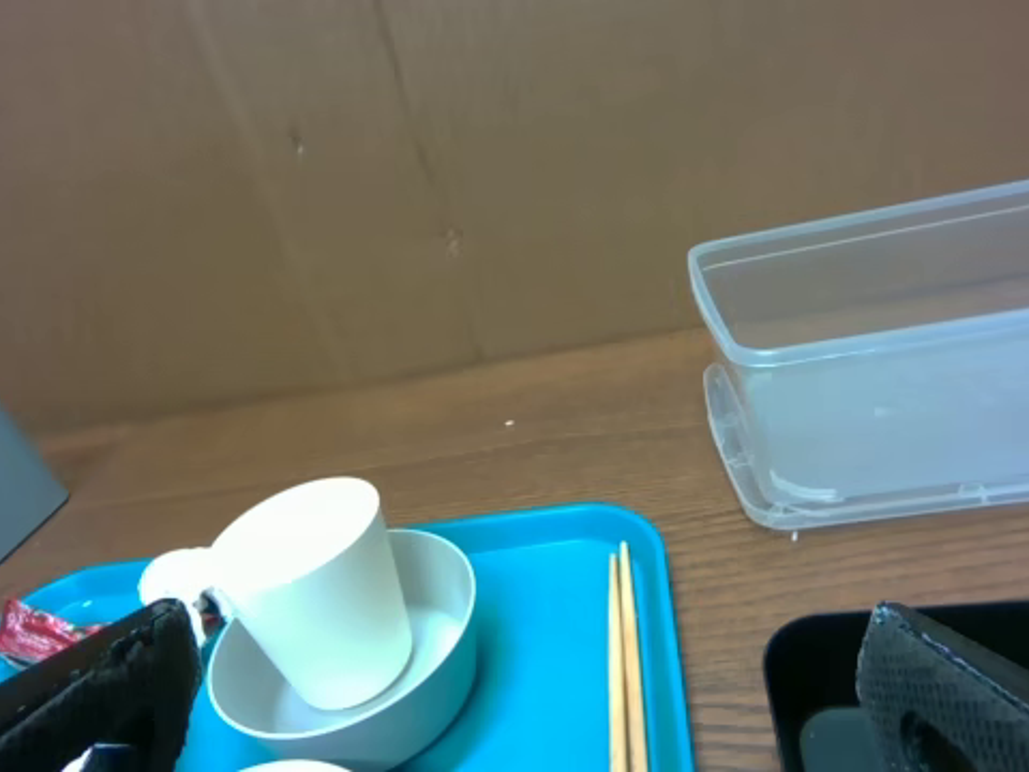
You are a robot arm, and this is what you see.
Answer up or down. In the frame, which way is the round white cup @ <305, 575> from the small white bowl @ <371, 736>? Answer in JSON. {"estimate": "up"}
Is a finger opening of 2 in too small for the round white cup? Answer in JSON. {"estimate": true}
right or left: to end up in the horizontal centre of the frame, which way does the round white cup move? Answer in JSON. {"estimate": "right"}
